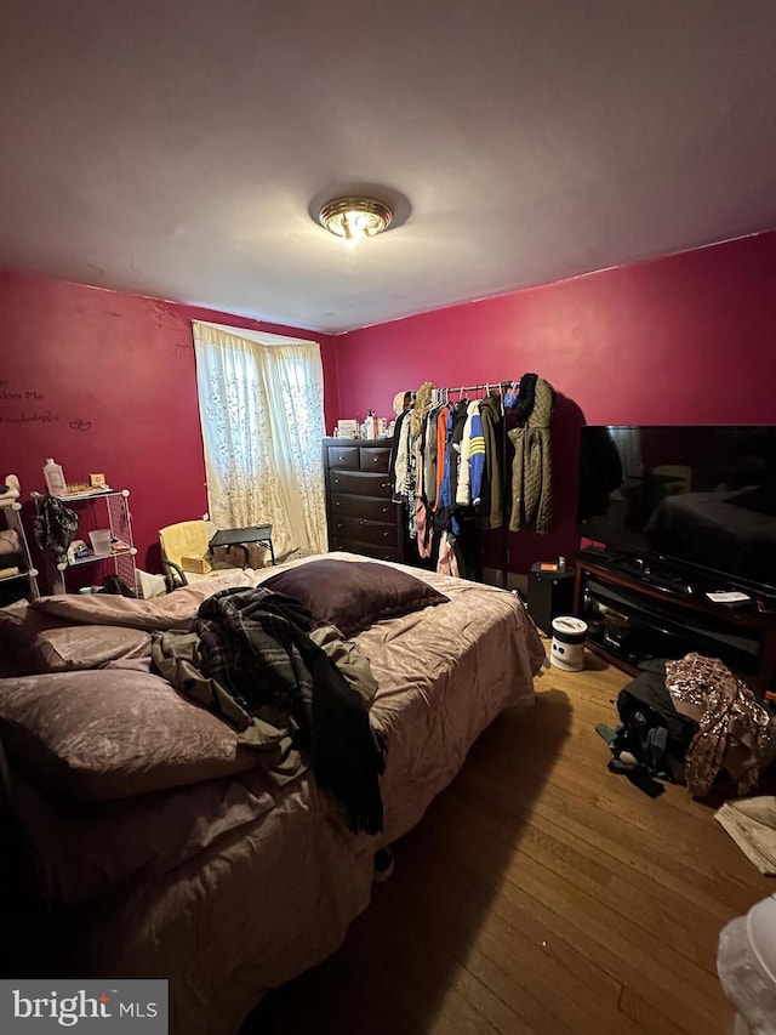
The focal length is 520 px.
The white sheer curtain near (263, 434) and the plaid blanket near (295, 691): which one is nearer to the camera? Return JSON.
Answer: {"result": "plaid blanket"}
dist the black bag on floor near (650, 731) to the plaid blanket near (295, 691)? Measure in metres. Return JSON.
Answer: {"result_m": 1.38}
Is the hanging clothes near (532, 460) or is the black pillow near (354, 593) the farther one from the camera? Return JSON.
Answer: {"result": "hanging clothes"}
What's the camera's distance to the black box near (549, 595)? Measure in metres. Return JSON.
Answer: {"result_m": 2.87}
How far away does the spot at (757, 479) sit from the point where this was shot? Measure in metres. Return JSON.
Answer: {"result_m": 2.17}
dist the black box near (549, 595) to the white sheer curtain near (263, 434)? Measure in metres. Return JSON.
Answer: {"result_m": 2.24}
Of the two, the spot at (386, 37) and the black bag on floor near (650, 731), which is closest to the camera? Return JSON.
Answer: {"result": "spot at (386, 37)"}
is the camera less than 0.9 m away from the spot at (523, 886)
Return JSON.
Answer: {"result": false}
